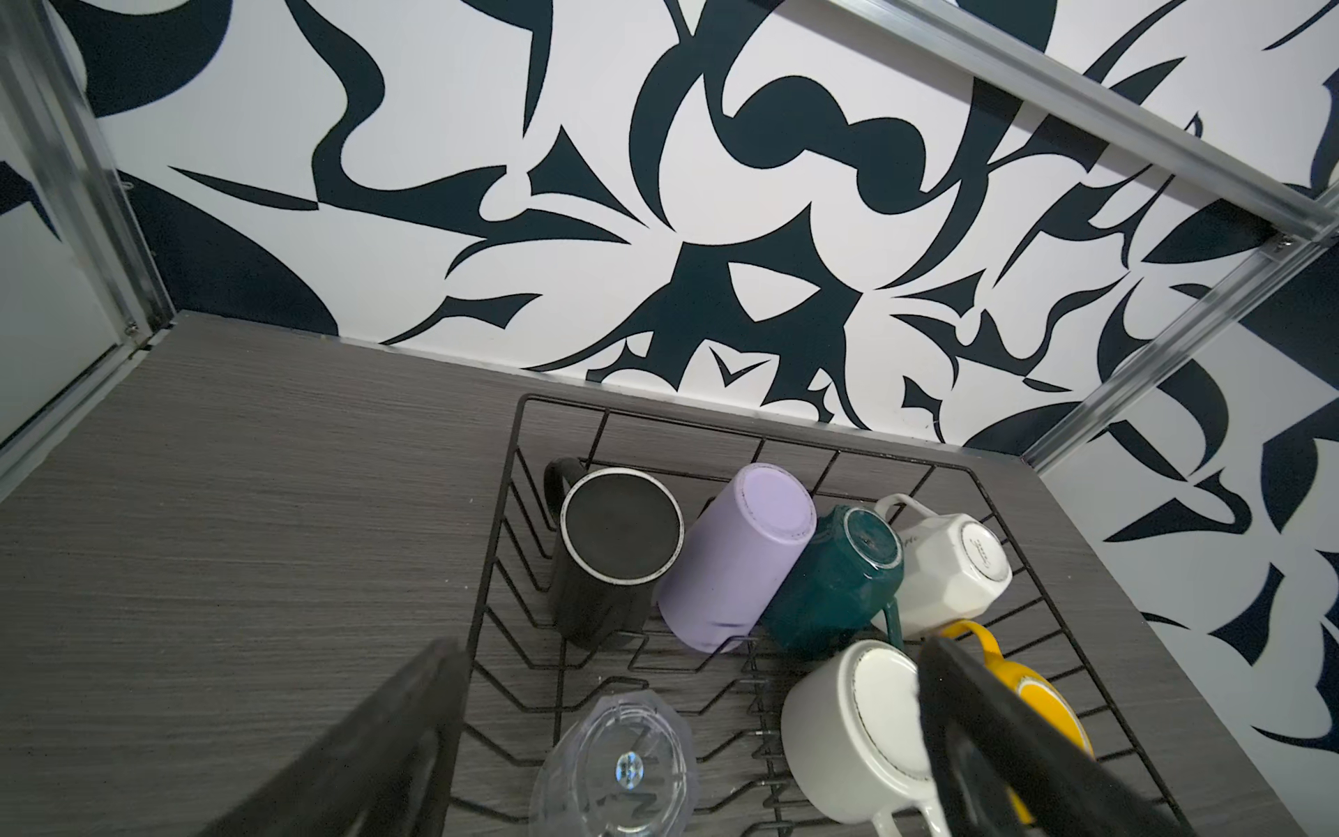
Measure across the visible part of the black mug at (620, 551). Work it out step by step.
Real size ≈ 7.7 cm
Edges: (554, 554), (680, 549)
Size in the image = sqrt((680 - 554)^2 + (554 - 549)^2) = 126 px
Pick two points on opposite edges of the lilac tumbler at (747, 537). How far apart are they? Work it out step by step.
Real size ≈ 14.4 cm
Edges: (681, 640), (789, 473)
Size in the image = sqrt((789 - 681)^2 + (640 - 473)^2) = 199 px
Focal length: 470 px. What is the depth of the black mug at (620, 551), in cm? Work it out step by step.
Depth = focal length * real size / size in the image = 470 * 7.7 / 126 = 28.7 cm
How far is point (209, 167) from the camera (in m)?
0.39
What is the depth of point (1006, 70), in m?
0.39
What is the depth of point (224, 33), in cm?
34.0
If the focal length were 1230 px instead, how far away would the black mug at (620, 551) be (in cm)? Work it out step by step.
Depth = focal length * real size / size in the image = 1230 * 7.7 / 126 = 75.2 cm
